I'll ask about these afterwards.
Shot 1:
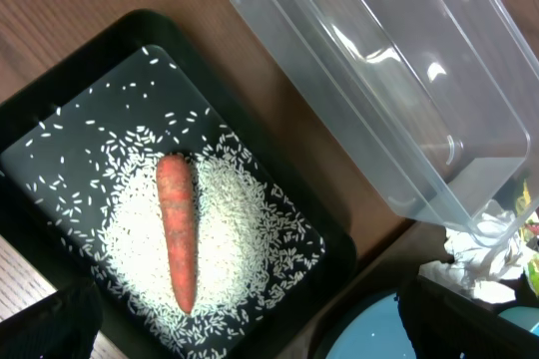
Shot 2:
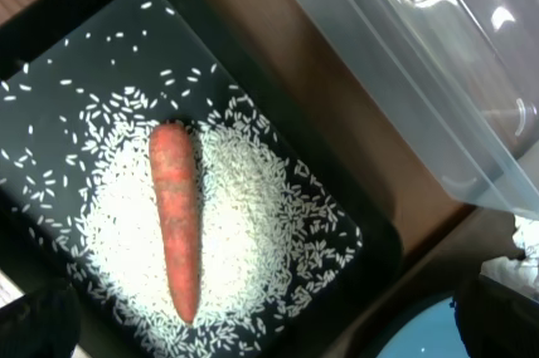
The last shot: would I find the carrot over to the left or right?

Left.

